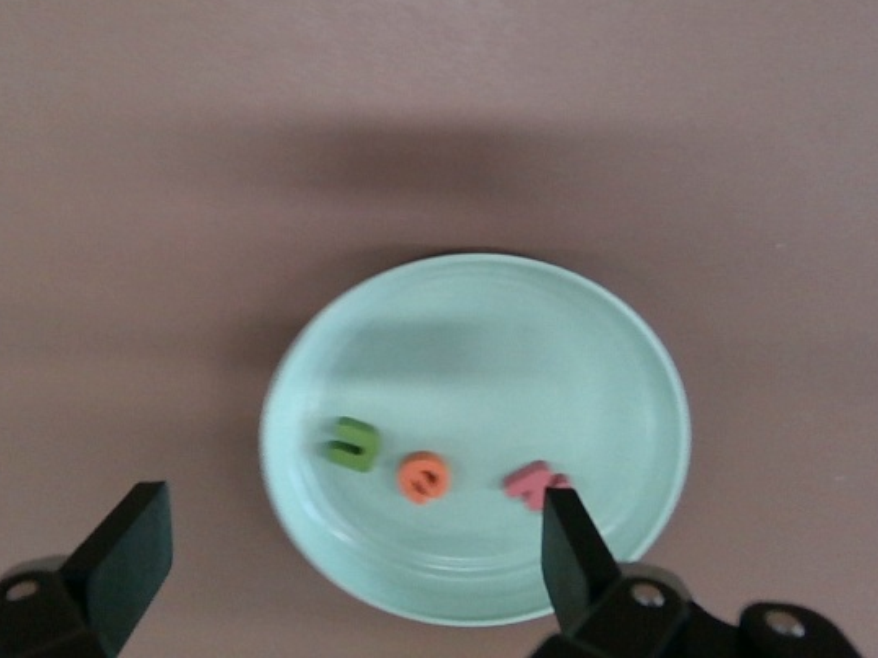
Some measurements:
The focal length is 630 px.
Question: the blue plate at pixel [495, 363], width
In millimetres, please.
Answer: 197 millimetres

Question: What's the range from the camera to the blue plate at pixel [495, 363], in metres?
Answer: 0.305 metres

